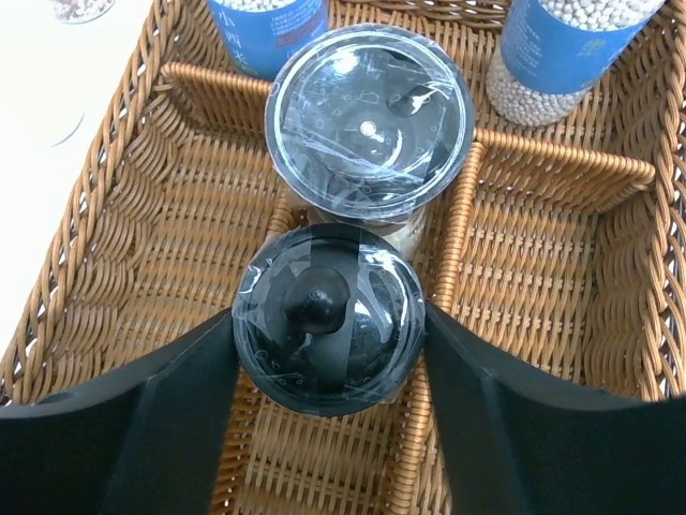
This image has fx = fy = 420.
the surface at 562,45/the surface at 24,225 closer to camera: the surface at 562,45
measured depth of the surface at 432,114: 12.4 centimeters
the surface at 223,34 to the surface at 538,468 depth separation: 14.9 centimeters
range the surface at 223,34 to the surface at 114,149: 8.1 centimeters
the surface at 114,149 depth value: 21.5 centimeters
